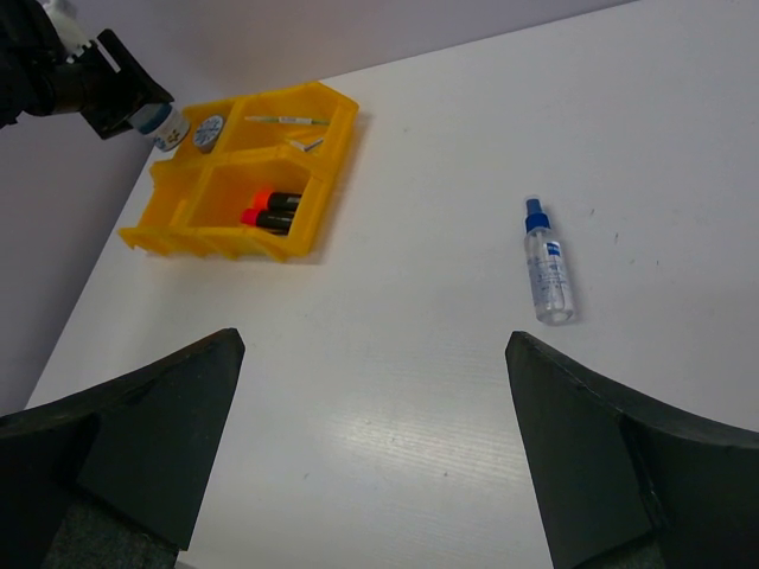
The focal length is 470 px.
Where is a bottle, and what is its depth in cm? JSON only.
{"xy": [552, 293], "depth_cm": 40.7}
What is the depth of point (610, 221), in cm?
43.9
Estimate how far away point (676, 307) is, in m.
0.382
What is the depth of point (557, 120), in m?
0.516
